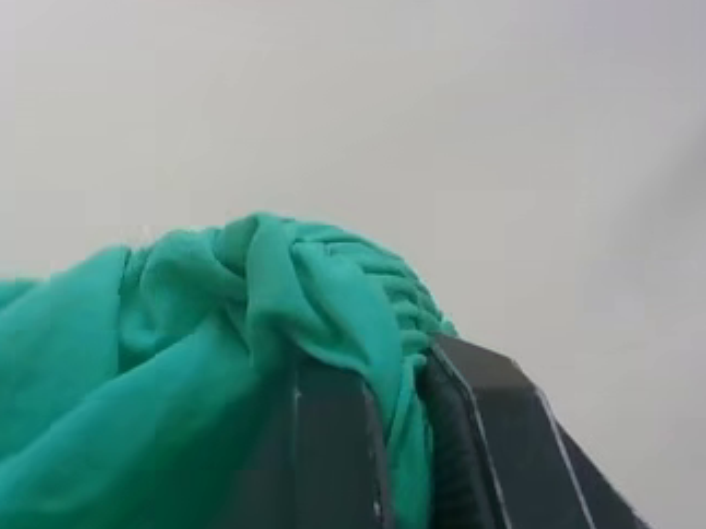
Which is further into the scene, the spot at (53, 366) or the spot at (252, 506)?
spot at (53, 366)
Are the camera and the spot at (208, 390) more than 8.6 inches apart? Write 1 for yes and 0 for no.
0
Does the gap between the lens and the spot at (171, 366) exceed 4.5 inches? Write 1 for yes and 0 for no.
0
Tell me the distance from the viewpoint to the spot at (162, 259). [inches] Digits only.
4.0
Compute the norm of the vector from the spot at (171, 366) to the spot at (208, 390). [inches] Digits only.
0.2
